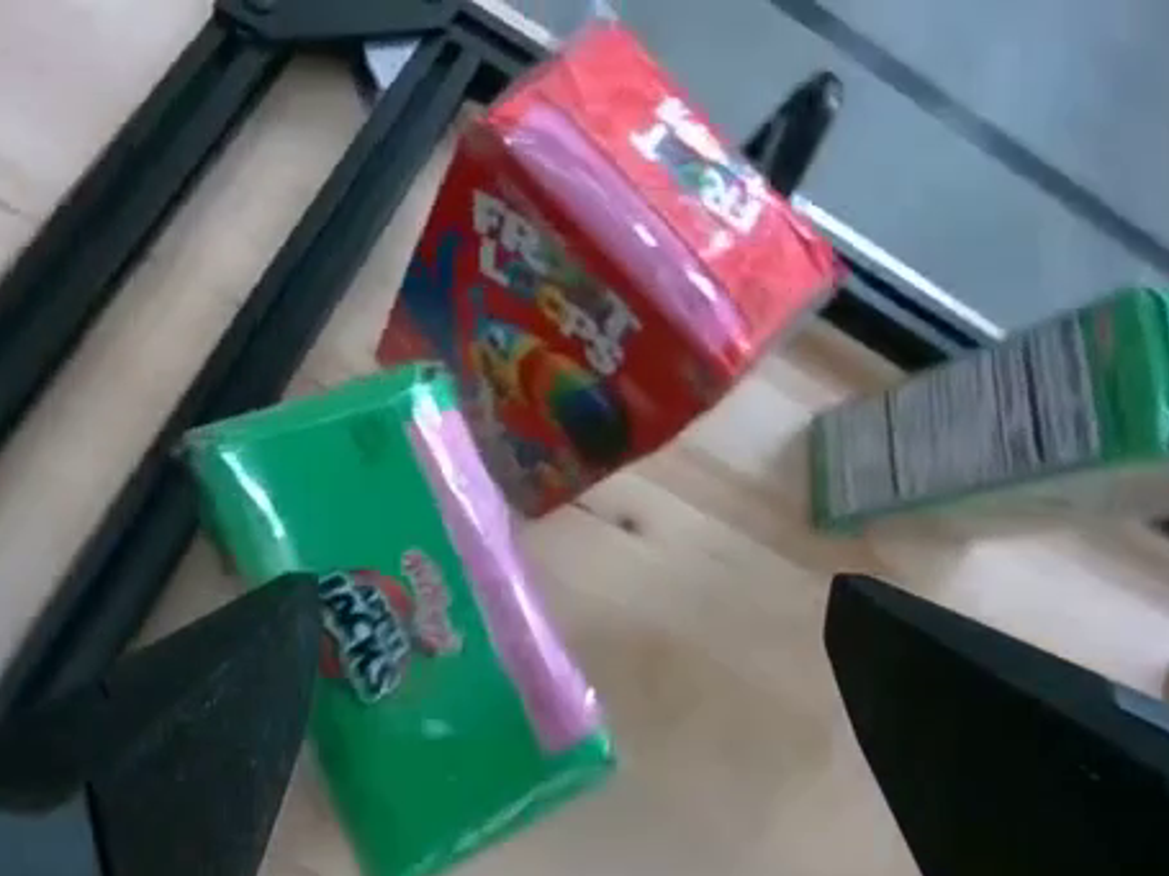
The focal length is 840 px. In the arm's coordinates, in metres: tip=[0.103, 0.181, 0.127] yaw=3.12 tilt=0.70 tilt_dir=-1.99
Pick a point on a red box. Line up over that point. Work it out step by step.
Red box: at (594, 268)
Going straight down, the gripper lands at: (534, 629)
Offset right in the image ≈ 0.016 m
Offset up in the image ≈ 0.069 m
Image right, in the arm's axes = (cos(yaw), sin(yaw)) = (cos(3.12), sin(3.12)) = (-1.000, 0.022)
Image up, in the arm's axes = (-sin(yaw), cos(yaw)) = (-0.022, -1.000)
Move = offset right × image right + offset up × image up = 0.016 × (-1.000, 0.022) + 0.069 × (-0.022, -1.000) = (-0.018, -0.069) m
New position = tip + move = (0.103, 0.181) + (-0.018, -0.069) = (0.085, 0.112) m
Distance to move = √((-0.018)² + (-0.069)²) = 0.071 m
Lined up before the move (within 0.02 m)? 0.071 ≥ 0.02, so no
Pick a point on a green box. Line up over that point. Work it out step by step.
Green box: at (414, 617)
Going straight down, the gripper lands at: (534, 629)
Offset right in the image ≈ -0.019 m
Offset up in the image ≈ 0.001 m
Image right, in the arm's axes = (cos(yaw), sin(yaw)) = (cos(3.12), sin(3.12)) = (-1.000, 0.022)
Image up, in the arm's axes = (-sin(yaw), cos(yaw)) = (-0.022, -1.000)
Move = offset right × image right + offset up × image up = -0.019 × (-1.000, 0.022) + 0.001 × (-0.022, -1.000) = (0.019, -0.001) m
New position = tip + move = (0.103, 0.181) + (0.019, -0.001) = (0.122, 0.180) m
Distance to move = √(0.019² + (-0.001)²) = 0.019 m
Lined up before the move (within 0.02 m)? 0.019 < 0.02, so yes
